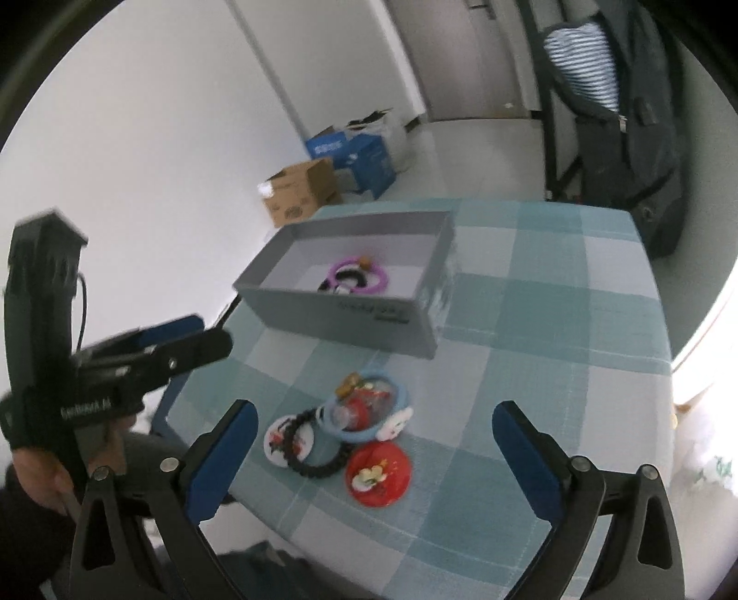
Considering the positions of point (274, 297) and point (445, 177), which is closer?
point (274, 297)

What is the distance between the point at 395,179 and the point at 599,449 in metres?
1.497

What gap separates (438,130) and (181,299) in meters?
2.037

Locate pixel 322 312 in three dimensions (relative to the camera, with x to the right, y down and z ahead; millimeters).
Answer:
(-39, -5, 207)

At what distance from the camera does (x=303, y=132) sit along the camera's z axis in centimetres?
115.1

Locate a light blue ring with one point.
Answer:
[366,409]

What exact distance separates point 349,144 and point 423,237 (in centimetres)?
111.0

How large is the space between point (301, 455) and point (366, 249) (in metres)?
0.194

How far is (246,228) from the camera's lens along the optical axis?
40.56 inches

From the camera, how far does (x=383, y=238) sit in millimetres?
254

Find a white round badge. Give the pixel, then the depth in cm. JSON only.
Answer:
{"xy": [276, 438], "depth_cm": 19.0}

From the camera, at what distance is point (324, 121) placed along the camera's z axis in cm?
123.5

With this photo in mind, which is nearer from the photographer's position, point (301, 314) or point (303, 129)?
point (301, 314)

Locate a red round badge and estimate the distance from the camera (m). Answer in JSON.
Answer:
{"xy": [379, 468], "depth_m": 0.152}

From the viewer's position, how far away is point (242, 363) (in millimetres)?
263

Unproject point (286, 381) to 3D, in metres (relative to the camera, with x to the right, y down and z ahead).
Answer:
(-0.076, 0.052, 0.232)

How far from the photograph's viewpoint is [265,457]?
0.618 feet

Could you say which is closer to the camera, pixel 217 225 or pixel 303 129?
pixel 217 225

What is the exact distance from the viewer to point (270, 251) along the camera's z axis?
0.276 metres

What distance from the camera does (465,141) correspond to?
4.928ft

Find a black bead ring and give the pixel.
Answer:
(314, 443)
